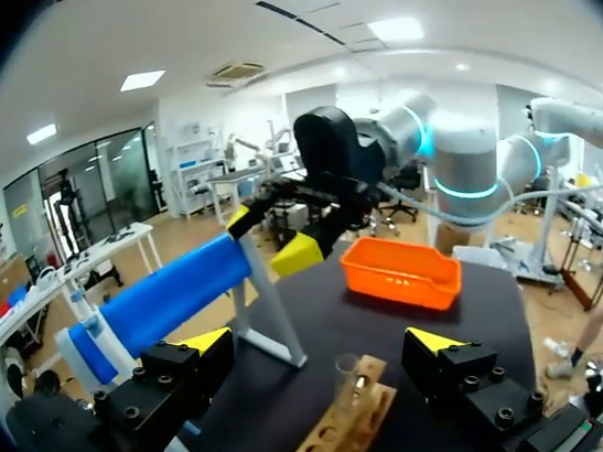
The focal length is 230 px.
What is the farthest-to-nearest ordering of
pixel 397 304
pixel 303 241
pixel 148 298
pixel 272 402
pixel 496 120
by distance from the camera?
pixel 496 120
pixel 397 304
pixel 272 402
pixel 148 298
pixel 303 241

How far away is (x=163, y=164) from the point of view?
4116 mm

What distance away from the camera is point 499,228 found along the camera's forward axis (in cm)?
234.8

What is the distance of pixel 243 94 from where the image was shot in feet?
16.465

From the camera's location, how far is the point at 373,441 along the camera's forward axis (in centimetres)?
21.8

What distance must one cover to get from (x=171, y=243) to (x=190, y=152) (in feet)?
6.951

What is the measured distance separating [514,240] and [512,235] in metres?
0.588

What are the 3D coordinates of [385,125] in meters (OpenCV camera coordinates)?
(0.101, -0.127, 0.257)

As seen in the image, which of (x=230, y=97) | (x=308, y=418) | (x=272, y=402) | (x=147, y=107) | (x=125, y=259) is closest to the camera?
(x=308, y=418)

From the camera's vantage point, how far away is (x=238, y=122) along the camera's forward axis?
512.3 centimetres

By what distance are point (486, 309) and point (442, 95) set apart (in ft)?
16.660

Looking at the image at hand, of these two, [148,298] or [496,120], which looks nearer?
[148,298]

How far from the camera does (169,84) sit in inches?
119.16

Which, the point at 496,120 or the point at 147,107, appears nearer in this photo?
the point at 496,120

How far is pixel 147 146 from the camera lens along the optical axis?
4.541m

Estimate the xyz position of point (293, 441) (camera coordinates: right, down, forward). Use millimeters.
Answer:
(-19, 318, 237)

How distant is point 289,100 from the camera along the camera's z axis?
19.017ft

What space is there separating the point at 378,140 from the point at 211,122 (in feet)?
17.232

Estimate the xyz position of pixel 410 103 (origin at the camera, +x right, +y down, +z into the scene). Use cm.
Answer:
(15.7, -18.7, 28.6)

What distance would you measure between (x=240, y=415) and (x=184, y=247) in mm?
3081

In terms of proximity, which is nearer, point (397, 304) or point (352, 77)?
point (397, 304)

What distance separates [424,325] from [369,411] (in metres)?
0.262

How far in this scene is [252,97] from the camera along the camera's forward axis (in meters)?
5.278
